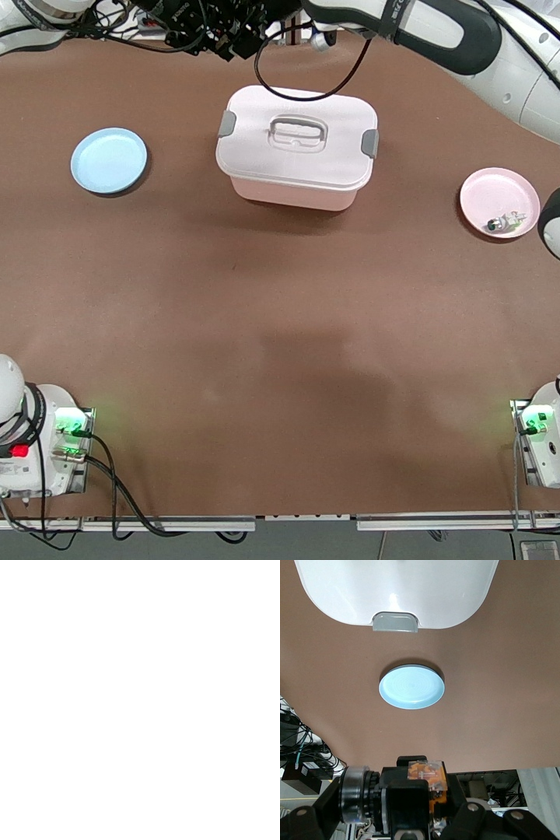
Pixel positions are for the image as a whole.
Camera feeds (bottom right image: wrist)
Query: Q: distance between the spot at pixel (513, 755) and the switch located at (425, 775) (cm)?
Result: 109.9 centimeters or so.
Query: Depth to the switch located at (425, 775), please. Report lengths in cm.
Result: 14.0 centimeters or so.
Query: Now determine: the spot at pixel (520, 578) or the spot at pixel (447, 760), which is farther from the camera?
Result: The more distant is the spot at pixel (447, 760).
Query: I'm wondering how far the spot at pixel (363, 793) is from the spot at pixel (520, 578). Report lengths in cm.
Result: roughly 47.4 centimeters
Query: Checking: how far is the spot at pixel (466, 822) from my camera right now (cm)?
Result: 9.7 centimeters from the camera.
